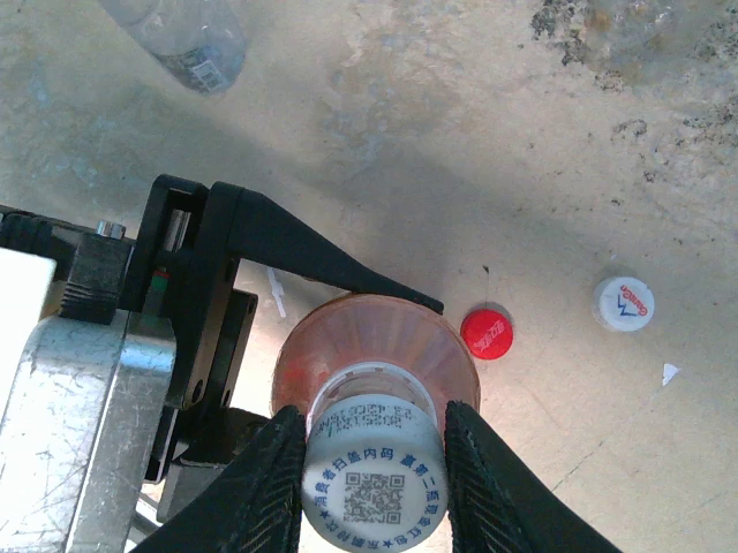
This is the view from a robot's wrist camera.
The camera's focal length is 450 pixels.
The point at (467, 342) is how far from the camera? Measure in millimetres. About 265 mm.
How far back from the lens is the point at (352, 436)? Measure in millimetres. About 88 mm.
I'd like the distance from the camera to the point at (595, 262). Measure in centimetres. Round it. About 27 cm.
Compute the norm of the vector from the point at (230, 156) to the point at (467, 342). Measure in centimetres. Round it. About 19 cm.
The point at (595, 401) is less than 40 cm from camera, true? Yes.
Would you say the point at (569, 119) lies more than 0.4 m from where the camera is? No.
